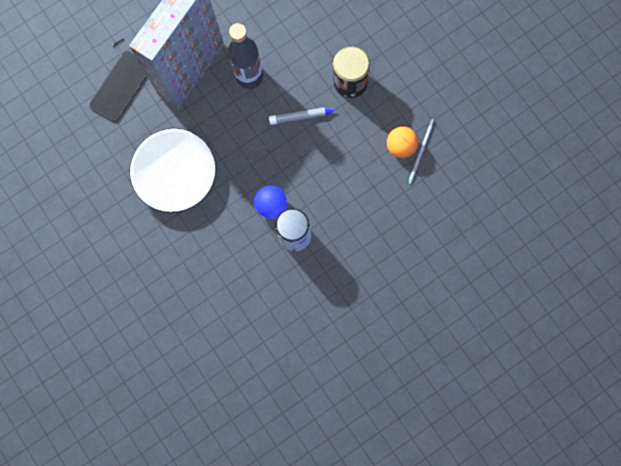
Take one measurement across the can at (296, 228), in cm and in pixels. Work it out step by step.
True span ≈ 6.2 cm
Edges: (279, 234), (309, 224)
Apparent span = √((309 - 279)² + (234 - 224)²) = 32 px
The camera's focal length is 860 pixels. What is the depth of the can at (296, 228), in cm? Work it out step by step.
Distance from the camera = focal length · true span / apparent span = 860 · 6.2 / 32 = 166.6 cm
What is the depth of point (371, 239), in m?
1.78
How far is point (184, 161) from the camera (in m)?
1.81
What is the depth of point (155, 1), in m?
1.89
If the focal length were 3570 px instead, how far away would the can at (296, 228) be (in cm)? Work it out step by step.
Distance from the camera = focal length · true span / apparent span = 3570 · 6.2 / 32 = 691.7 cm
